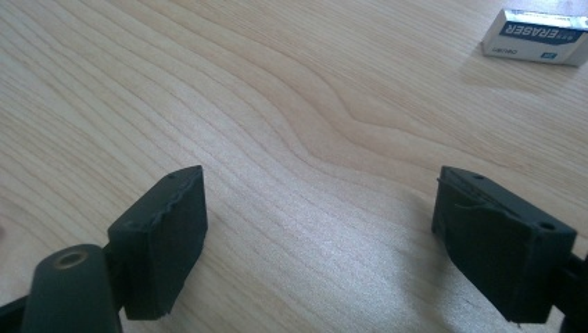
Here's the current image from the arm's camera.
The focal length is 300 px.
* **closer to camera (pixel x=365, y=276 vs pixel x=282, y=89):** Pixel x=365, y=276.
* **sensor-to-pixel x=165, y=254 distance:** 6.4cm.
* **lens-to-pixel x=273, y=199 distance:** 10.8cm.
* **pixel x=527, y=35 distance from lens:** 13.0cm.
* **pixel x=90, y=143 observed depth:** 12.0cm.
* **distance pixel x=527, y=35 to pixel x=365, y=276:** 12.6cm.
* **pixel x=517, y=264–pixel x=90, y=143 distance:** 14.2cm.
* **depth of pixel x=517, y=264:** 6.1cm.
